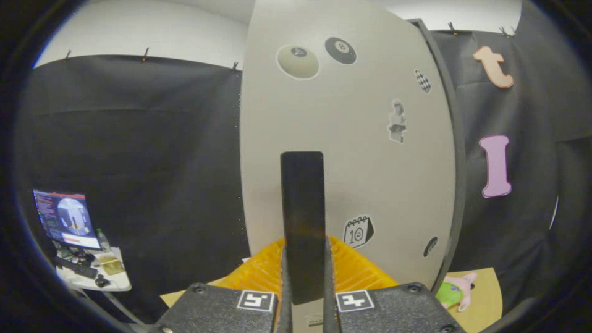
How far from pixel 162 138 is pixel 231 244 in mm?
828

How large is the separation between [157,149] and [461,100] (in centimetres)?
149.2

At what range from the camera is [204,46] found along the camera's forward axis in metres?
1.436

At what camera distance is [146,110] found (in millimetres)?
852

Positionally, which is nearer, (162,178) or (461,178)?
(461,178)

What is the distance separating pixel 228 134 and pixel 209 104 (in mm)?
255

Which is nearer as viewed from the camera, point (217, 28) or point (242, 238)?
point (242, 238)

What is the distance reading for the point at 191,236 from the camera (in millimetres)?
996

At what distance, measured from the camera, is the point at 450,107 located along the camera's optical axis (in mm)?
256

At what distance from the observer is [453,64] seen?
58.4 cm

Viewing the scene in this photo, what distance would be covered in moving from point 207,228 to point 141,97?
0.947 meters

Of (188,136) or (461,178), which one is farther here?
(188,136)

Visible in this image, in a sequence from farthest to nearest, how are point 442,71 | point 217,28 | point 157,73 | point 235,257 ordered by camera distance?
point 217,28 > point 235,257 > point 157,73 > point 442,71

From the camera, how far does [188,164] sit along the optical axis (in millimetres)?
1032

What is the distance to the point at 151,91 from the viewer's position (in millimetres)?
857

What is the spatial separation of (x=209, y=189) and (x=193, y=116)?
500 millimetres

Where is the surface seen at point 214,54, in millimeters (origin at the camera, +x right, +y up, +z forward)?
(-786, 1205, 1514)

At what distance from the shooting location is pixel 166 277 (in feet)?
2.774

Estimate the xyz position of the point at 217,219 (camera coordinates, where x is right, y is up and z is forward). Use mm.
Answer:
(-469, -356, 1102)

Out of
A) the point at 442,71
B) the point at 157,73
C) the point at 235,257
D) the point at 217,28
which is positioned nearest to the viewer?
the point at 442,71

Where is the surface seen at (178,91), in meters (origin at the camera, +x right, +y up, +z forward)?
(-0.701, 0.507, 0.979)

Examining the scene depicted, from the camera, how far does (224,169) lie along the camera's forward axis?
3.826ft

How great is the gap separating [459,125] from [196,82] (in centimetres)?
131.6
